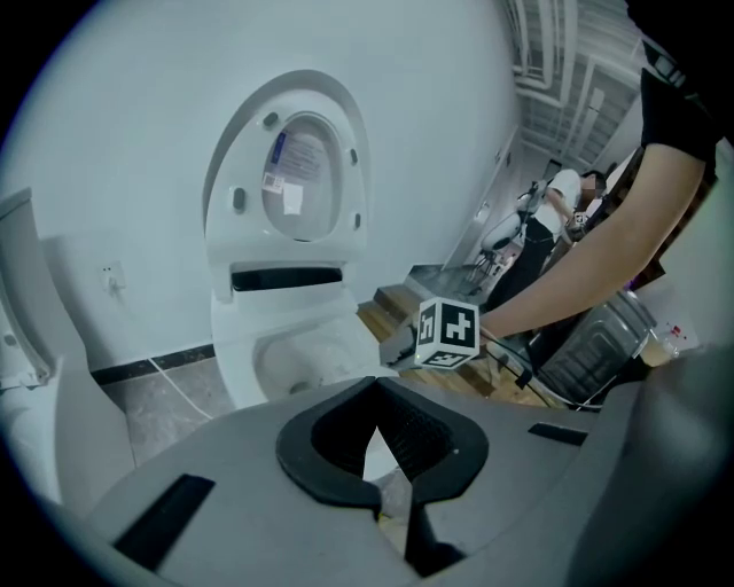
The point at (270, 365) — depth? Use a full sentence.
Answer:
In camera coordinates, the point at (270, 365) has a depth of 44.1 cm.
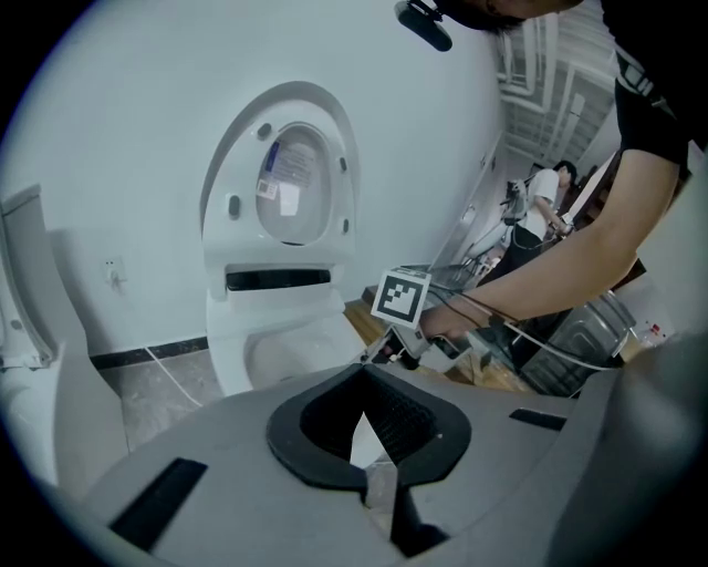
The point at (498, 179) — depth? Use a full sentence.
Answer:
In camera coordinates, the point at (498, 179) has a depth of 217.6 cm.
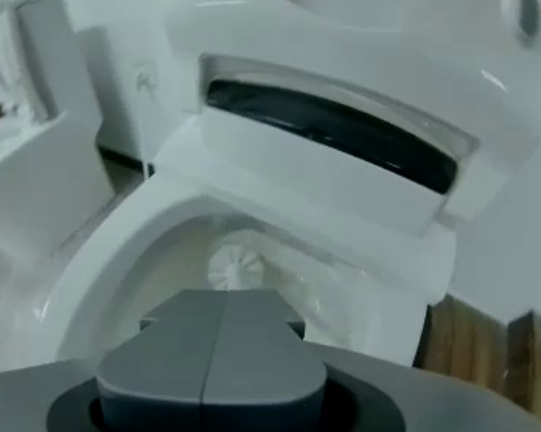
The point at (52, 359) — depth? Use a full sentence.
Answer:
In camera coordinates, the point at (52, 359) has a depth of 14.5 cm.
